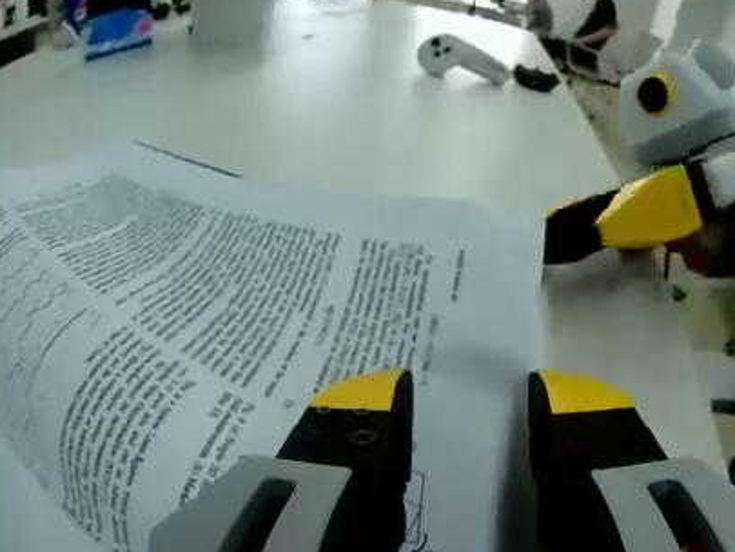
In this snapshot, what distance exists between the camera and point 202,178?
0.214m

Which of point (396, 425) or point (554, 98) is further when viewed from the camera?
point (554, 98)

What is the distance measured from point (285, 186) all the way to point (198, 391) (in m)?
0.143

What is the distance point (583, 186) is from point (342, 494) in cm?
29.2

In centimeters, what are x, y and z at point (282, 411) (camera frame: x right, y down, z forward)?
(-3.0, 4.5, 12.1)

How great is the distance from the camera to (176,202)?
0.196 metres

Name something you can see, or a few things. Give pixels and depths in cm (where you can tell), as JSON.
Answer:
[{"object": "white table", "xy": [354, 97], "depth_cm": 35.9}, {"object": "blue box", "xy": [118, 29]}, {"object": "bound document", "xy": [191, 295], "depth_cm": 15.2}]

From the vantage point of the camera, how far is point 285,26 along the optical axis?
669 mm

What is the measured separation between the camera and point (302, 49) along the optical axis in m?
0.505

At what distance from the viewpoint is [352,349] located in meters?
0.140

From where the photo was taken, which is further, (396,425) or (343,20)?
(343,20)

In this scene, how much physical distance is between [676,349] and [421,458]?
0.471ft

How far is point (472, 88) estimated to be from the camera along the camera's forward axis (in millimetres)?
434

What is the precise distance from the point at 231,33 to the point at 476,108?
0.400 metres

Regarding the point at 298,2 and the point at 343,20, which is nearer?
the point at 343,20

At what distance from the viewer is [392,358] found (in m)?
0.138

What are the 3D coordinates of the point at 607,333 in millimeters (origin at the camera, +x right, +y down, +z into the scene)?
(112, 32, 158)

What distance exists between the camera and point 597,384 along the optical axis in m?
0.089
